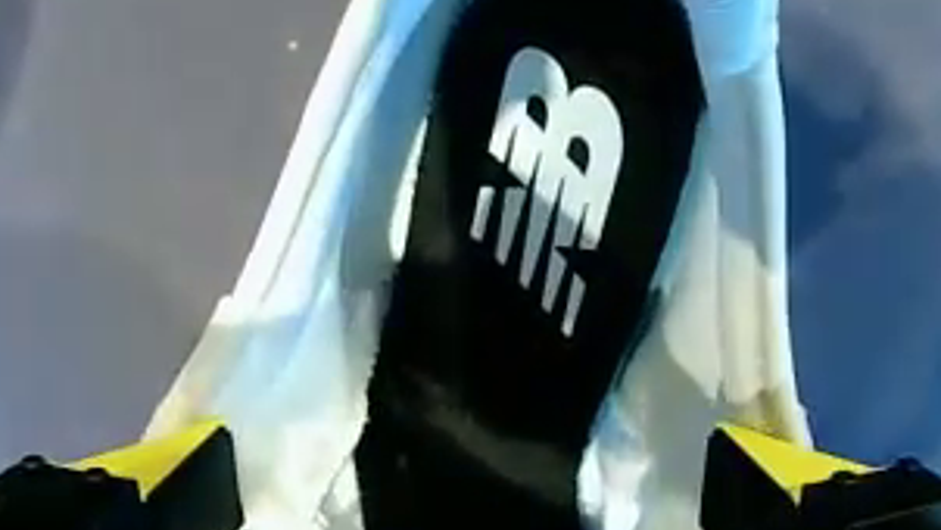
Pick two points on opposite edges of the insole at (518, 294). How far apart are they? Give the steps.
Physical size ≈ 5.7 cm
Endpoints: (397, 268), (641, 322)
Size in pixels = √((641 - 397)² + (322 - 268)²) = 250 px
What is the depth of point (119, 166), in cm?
19.2
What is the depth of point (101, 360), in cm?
20.4
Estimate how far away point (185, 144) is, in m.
0.188
